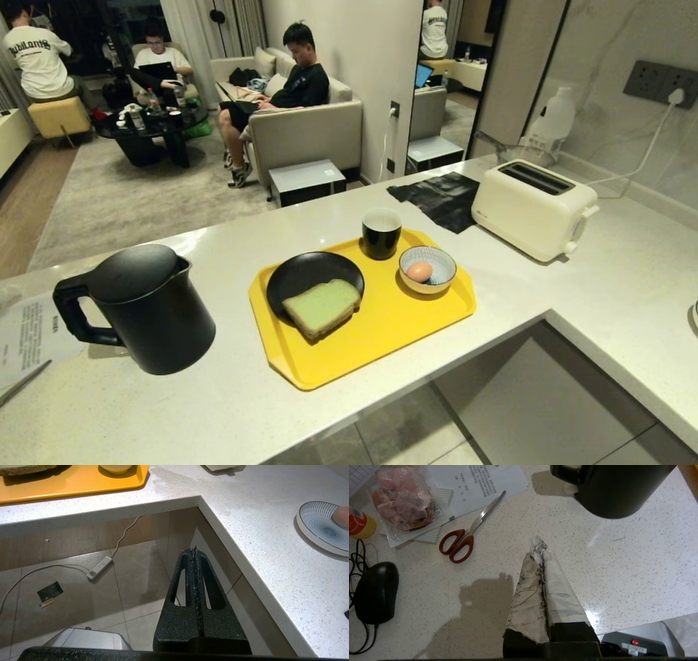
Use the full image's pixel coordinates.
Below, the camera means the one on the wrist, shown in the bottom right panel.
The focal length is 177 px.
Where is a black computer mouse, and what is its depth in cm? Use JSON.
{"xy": [375, 593], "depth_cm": 32.0}
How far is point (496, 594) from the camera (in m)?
0.330
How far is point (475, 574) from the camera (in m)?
0.344
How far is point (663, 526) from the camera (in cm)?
32.8
